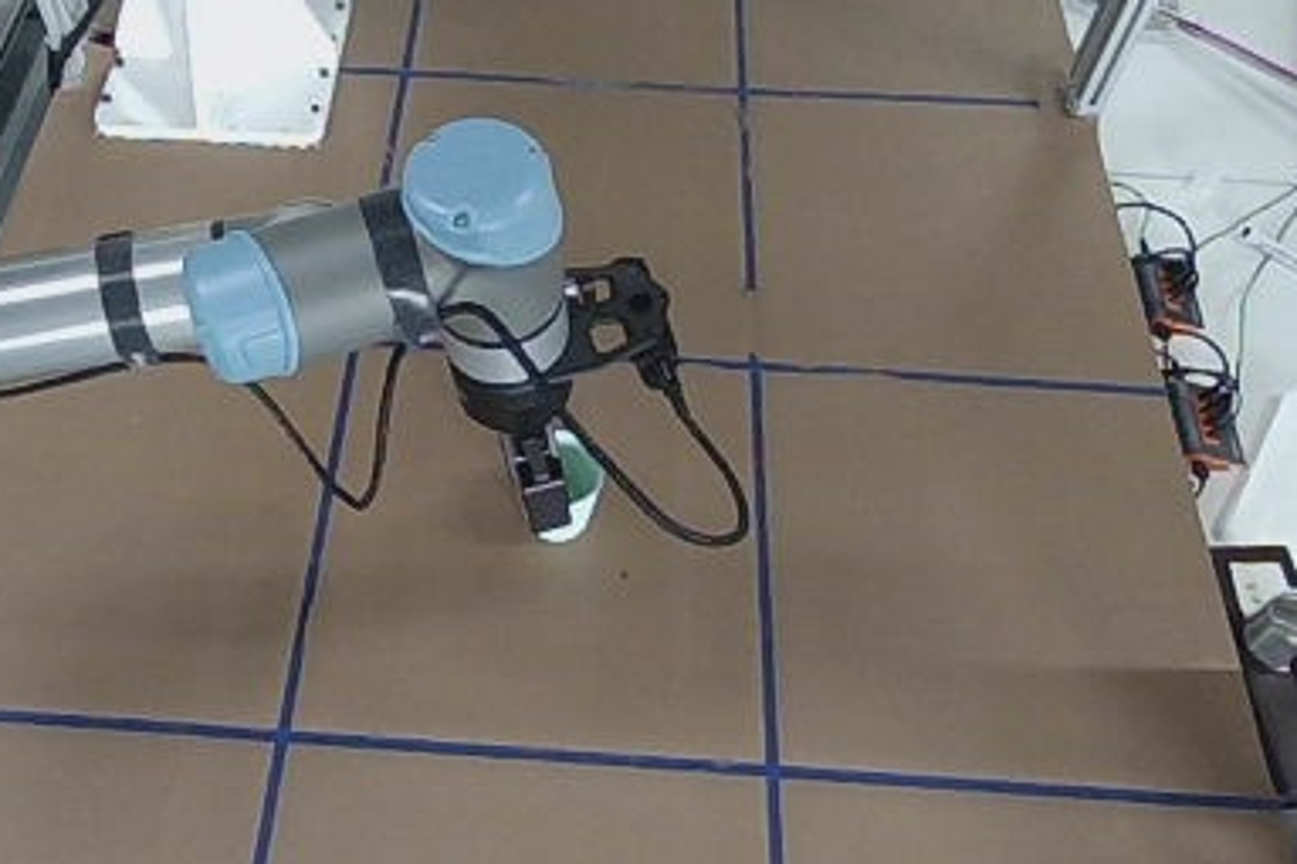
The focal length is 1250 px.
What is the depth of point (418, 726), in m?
1.03
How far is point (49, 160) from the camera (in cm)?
139.1
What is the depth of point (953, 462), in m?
1.17
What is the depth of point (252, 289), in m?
0.61
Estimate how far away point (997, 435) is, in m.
1.19
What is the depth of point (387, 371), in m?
1.23
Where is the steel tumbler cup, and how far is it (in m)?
(1281, 628), 1.084 m
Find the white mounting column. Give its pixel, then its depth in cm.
(208, 35), 135.9 cm
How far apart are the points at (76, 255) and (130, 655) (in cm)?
45.3
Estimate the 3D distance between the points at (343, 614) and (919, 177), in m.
0.80
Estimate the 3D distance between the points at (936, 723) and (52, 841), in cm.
71.3
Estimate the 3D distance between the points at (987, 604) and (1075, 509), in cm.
14.0
